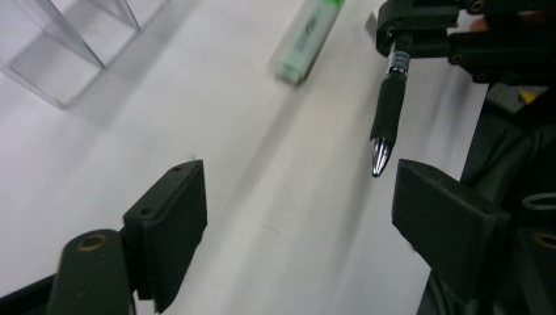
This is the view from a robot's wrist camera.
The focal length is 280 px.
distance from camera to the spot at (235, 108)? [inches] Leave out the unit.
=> 8.6
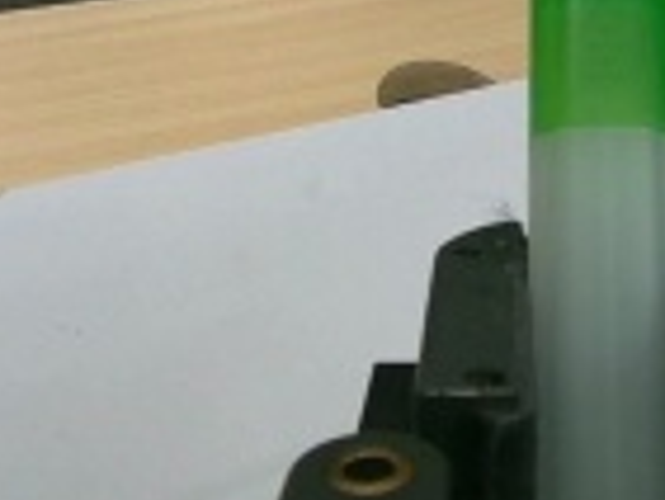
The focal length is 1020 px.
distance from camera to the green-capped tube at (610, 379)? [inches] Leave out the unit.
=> 3.4
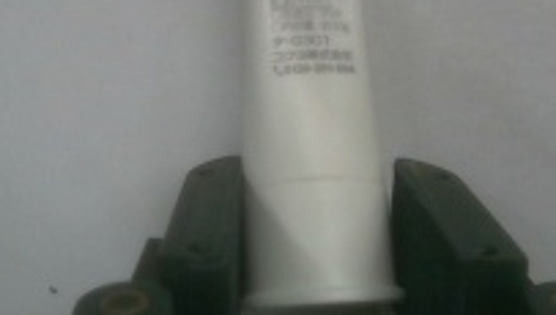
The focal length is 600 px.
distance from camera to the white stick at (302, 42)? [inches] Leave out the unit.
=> 3.5
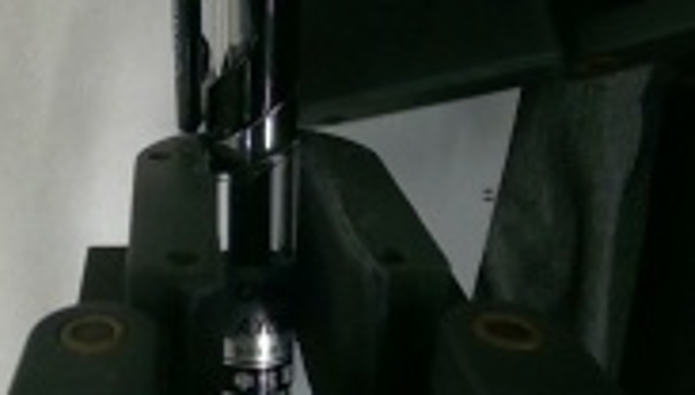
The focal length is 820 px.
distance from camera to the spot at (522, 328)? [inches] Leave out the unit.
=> 2.9
